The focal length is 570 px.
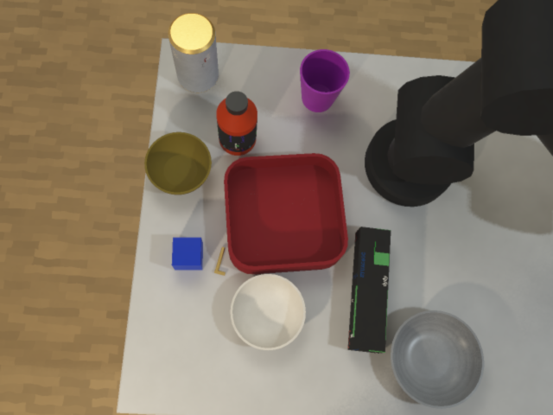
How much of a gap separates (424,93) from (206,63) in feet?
1.029

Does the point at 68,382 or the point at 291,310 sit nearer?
the point at 291,310

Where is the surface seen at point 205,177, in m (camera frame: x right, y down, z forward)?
(-0.104, -0.043, 0.822)

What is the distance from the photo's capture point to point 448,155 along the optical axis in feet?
2.290

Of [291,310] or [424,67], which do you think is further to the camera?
[424,67]

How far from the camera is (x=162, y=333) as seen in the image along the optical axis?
0.794 metres

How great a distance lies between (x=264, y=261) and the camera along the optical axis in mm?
828

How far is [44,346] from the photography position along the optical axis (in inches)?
55.99

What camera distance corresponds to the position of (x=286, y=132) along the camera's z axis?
890 mm

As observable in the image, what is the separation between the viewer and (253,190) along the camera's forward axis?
0.857 meters

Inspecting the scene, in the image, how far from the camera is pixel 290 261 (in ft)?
2.723

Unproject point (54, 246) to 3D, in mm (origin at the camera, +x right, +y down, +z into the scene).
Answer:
(-587, 104, 1493)

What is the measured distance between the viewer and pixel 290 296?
0.805 m

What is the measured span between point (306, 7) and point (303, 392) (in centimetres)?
129.7

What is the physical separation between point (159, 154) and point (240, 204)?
143 millimetres

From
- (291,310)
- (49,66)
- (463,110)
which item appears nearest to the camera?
(463,110)

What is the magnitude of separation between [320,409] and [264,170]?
0.354m

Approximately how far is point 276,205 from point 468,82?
1.113 feet

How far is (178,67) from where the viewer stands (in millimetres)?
838

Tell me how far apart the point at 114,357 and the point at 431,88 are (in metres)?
1.065

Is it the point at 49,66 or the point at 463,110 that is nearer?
the point at 463,110

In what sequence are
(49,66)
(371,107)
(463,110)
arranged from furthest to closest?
(49,66)
(371,107)
(463,110)

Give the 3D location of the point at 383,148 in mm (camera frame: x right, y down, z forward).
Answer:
(161, -89, 854)
